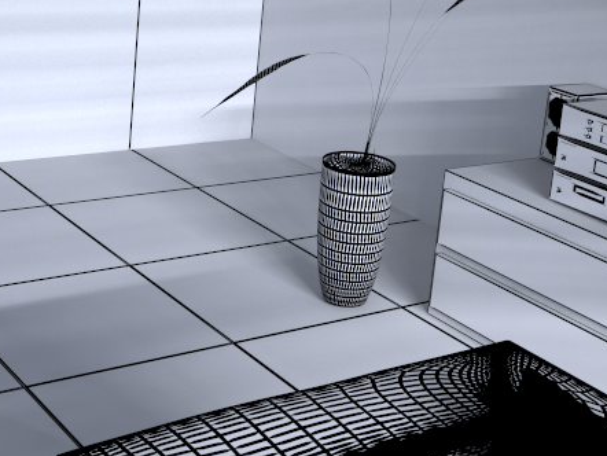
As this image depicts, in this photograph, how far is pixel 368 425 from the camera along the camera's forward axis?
184 cm

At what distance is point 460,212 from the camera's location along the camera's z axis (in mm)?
3479

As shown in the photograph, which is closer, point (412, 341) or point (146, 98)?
point (412, 341)

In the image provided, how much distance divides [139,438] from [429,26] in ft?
9.35

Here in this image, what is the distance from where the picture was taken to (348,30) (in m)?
4.70

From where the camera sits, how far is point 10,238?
12.9 feet

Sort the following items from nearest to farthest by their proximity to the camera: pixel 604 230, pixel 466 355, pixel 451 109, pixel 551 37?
pixel 466 355 < pixel 604 230 < pixel 551 37 < pixel 451 109

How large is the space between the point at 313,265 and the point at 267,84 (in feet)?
4.76

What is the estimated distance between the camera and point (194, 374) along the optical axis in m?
3.17

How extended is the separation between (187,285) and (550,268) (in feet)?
3.65

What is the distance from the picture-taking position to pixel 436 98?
171 inches

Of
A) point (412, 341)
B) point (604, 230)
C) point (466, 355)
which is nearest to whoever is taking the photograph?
point (466, 355)

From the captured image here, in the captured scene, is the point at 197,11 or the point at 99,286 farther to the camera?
the point at 197,11

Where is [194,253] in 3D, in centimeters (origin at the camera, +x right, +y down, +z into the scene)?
(-35, 8, 397)

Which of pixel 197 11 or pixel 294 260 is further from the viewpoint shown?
pixel 197 11

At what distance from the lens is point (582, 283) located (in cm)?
315

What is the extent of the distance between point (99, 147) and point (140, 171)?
277 millimetres

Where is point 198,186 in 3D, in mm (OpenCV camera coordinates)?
(-401, -161, 4636)

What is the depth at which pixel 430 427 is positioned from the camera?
6.12ft

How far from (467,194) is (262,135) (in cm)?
193

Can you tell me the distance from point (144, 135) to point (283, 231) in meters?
1.05

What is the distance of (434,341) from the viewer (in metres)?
3.51

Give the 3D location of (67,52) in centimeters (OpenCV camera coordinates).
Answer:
(-92, -68, 469)
